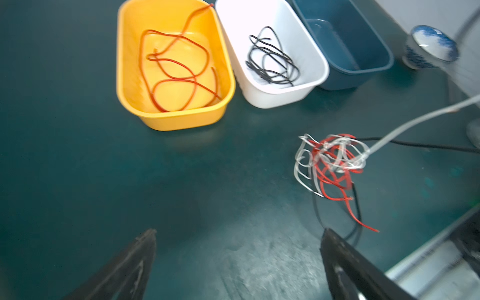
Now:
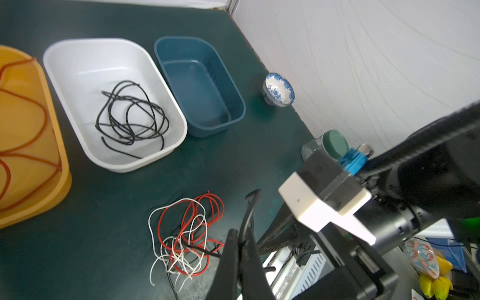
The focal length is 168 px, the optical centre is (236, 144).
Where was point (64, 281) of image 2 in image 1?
[220, 183]
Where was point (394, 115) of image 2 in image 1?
out of view
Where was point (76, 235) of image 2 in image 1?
[227, 150]
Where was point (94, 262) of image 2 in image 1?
[239, 176]
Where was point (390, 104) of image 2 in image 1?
out of view
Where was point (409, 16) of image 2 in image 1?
out of view
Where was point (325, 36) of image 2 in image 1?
out of view
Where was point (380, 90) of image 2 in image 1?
out of view
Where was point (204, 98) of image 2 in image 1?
[331, 55]
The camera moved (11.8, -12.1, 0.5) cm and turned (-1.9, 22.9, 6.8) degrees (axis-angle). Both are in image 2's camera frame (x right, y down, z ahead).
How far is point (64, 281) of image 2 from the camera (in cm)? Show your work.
Same point in image 1: (220, 183)
Lens distortion: small, but non-square pixels can throw off triangulation
Depth ≈ 23.3 cm
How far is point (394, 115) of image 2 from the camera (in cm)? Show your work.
Same point in image 1: out of view, so can't triangulate
Depth ≈ 48.0 cm
